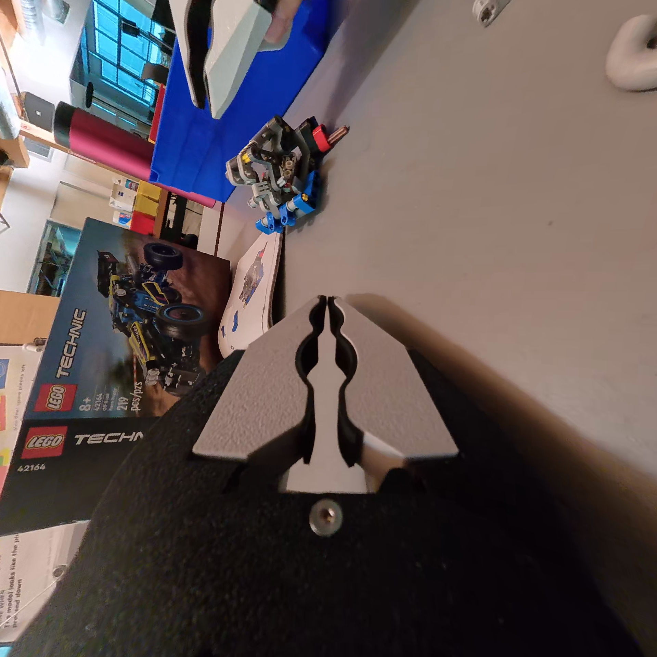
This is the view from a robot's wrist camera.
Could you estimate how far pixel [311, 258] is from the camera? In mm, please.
197 mm
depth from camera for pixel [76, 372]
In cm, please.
21.7 cm
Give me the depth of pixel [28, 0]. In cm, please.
393.1 cm
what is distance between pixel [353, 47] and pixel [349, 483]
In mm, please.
288 mm
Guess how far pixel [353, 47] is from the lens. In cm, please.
20.0 cm
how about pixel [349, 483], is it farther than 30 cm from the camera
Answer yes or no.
no
